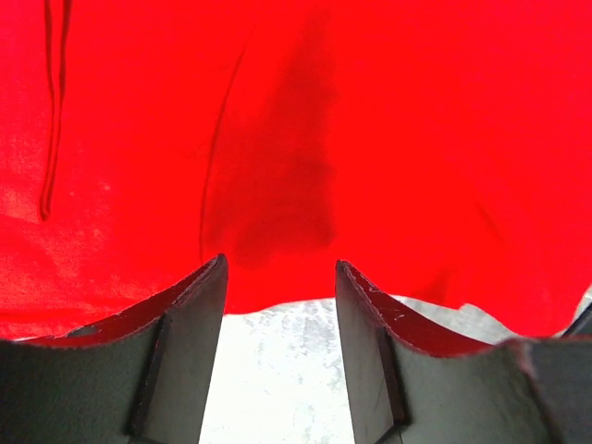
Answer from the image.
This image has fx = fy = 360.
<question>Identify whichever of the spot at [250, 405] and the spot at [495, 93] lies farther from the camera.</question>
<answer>The spot at [250, 405].</answer>
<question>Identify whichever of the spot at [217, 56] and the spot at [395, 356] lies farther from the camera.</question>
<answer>The spot at [217, 56].</answer>
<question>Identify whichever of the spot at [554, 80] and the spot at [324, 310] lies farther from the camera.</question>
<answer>The spot at [324, 310].</answer>
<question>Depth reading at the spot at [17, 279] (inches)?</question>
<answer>6.3 inches.</answer>
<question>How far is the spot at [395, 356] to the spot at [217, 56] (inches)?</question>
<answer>4.5 inches.</answer>
